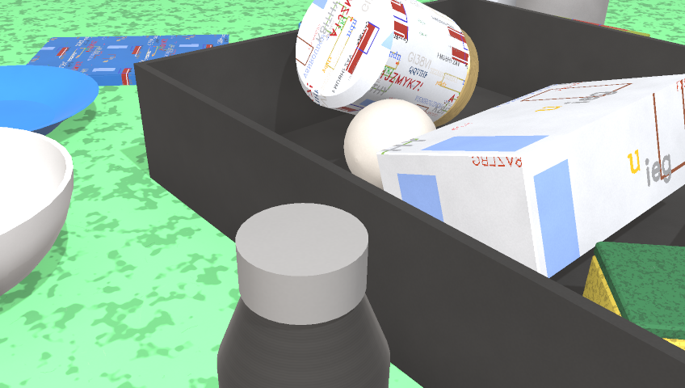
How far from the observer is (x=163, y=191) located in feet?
1.299

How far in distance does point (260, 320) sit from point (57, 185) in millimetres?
227

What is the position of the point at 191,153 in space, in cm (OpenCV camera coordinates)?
(-8.3, -2.2, 35.5)

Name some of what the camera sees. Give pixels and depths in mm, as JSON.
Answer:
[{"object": "jar", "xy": [385, 56], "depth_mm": 367}]

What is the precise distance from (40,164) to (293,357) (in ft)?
0.830

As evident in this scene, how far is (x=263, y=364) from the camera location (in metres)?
0.144

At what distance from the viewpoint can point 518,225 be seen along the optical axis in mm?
268

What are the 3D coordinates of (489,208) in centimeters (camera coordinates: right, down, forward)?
(6.3, 0.6, 27.6)

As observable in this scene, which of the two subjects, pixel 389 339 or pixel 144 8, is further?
pixel 144 8

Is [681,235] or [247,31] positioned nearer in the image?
[681,235]

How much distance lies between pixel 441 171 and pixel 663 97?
0.129 metres

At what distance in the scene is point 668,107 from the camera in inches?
13.00

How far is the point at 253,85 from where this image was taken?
1.419 ft

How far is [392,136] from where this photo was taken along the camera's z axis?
357 millimetres

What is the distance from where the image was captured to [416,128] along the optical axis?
1.183ft

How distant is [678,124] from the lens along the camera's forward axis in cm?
33.8

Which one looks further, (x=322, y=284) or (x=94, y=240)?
(x=94, y=240)

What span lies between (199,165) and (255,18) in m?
0.453
